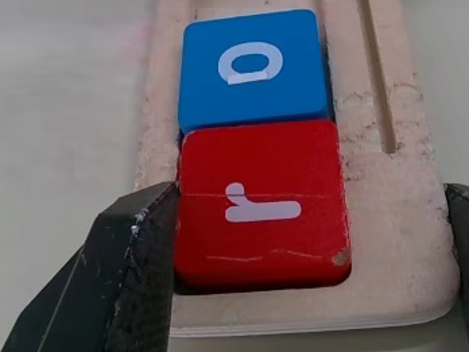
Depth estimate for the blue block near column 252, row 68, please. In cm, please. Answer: 11.2 cm
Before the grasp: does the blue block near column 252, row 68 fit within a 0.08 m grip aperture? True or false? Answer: True
